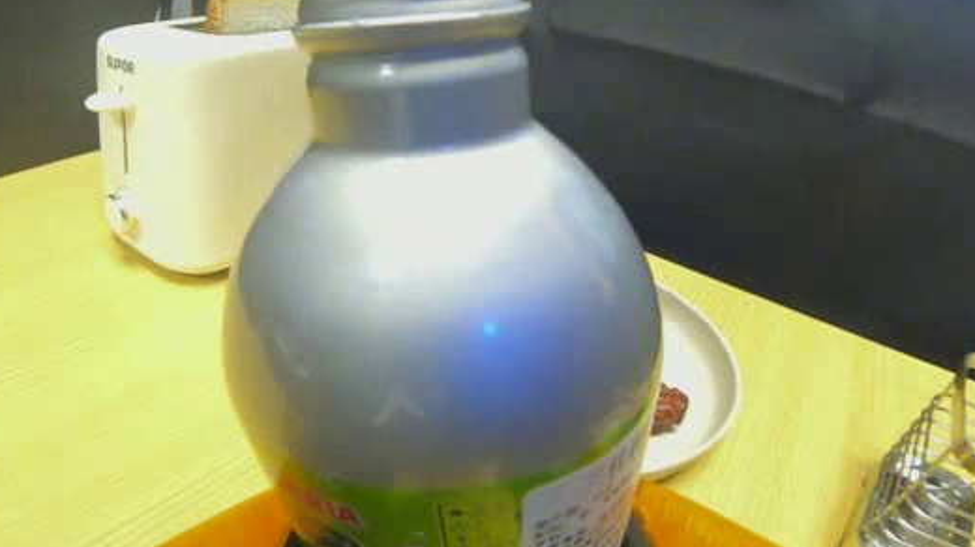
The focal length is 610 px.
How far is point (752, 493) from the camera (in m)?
0.249
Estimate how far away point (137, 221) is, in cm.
37.7
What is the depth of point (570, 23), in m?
0.572
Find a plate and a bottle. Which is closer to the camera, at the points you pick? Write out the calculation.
Plate: pixel (700, 364), depth ≈ 32.3 cm
Bottle: pixel (441, 323), depth ≈ 6.6 cm
Depths: 6.6 < 32.3
Closer: bottle
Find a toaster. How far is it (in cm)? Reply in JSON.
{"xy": [199, 102], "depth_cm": 32.9}
